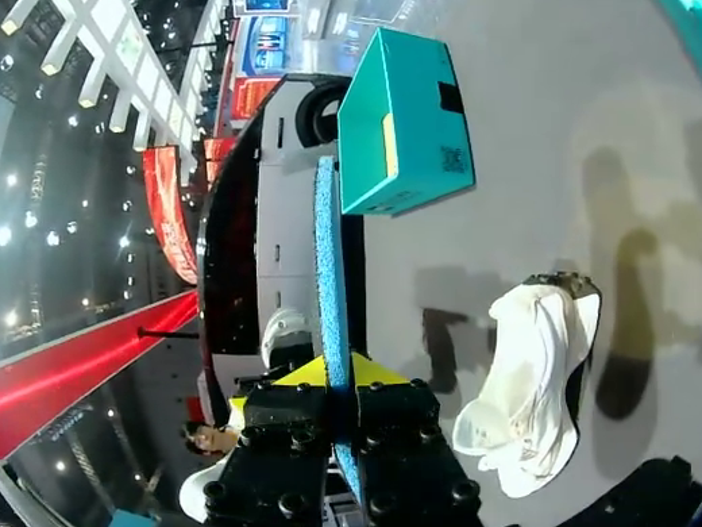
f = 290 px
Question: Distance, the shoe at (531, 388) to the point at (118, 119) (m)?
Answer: roughly 6.976m

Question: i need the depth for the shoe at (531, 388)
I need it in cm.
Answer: It's roughly 20.6cm from the lens.

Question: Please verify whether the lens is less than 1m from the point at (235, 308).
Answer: nope

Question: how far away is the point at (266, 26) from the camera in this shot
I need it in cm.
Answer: Roughly 499.5cm.

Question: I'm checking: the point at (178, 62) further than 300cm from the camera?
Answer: yep

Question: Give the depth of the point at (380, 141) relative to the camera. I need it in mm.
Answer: The depth is 764mm.

